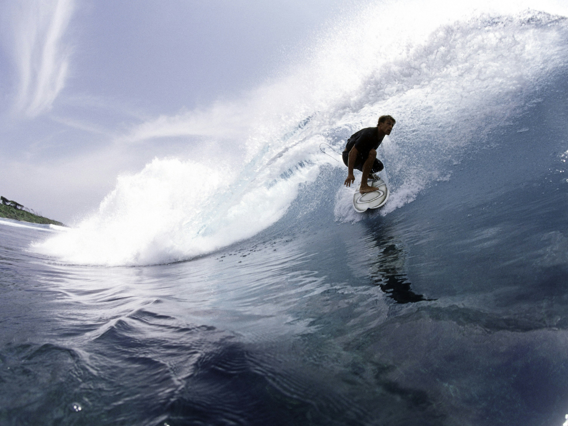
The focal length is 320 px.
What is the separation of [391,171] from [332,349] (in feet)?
23.3

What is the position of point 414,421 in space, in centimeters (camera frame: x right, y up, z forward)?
(53, -85, 131)

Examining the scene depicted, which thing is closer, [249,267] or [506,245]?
[506,245]

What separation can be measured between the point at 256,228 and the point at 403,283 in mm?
7551

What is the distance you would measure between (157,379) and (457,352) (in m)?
1.61

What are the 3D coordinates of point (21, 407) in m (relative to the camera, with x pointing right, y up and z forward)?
(-1.23, -0.91, 1.45)

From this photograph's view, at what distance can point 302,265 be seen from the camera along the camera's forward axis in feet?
15.1

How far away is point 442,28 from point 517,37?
88.8 inches

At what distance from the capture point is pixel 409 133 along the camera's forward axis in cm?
888

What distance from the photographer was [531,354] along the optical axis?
5.26 feet

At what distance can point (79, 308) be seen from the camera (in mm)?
3300

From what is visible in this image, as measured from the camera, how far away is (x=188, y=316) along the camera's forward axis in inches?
111

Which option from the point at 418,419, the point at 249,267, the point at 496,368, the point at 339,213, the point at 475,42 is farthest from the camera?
the point at 475,42

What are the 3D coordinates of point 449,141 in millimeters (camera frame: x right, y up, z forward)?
(4083, 1763, 7965)

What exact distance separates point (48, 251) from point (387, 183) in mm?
11571

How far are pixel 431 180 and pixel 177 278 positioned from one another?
5.83 metres

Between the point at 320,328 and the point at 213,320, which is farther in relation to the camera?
the point at 213,320

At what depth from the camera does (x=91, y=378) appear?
1.70m

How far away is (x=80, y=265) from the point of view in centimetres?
852

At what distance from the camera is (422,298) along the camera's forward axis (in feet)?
7.96

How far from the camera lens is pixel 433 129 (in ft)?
28.2

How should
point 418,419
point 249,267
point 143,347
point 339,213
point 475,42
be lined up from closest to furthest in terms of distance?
point 418,419
point 143,347
point 249,267
point 339,213
point 475,42

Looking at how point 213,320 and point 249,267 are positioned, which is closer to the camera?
point 213,320
